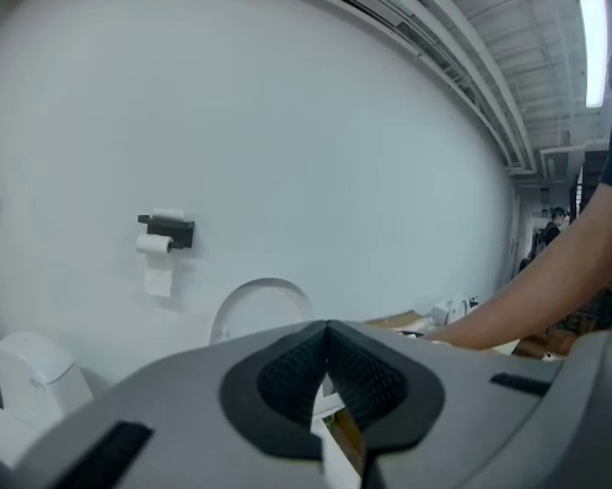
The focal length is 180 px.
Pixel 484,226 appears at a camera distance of 58.8 in.
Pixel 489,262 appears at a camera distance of 65.9 in.
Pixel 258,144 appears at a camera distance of 25.3 in.
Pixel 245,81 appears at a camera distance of 22.6 in.
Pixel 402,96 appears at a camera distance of 34.1 in.
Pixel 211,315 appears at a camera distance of 26.2 in.
